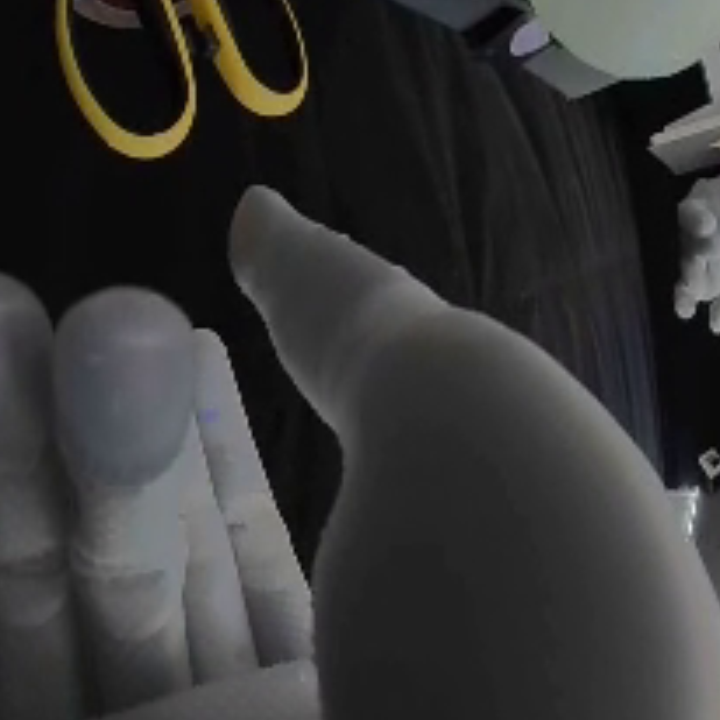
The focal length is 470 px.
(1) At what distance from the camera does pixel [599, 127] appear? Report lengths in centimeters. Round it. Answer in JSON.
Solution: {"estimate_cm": 205}
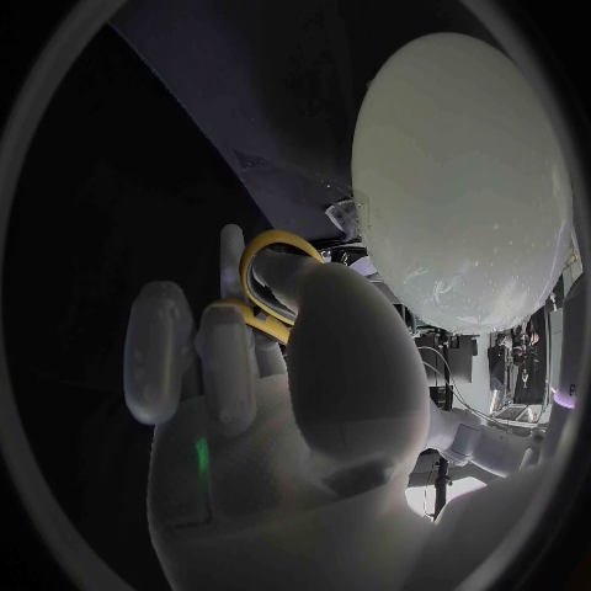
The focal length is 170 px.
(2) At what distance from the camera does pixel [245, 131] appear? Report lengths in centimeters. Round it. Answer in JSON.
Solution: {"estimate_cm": 13}
